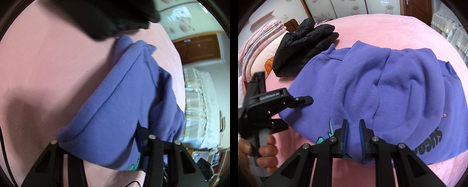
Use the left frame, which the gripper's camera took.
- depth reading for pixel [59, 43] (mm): 105
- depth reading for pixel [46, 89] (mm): 98
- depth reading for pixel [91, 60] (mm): 140
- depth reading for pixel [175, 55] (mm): 770
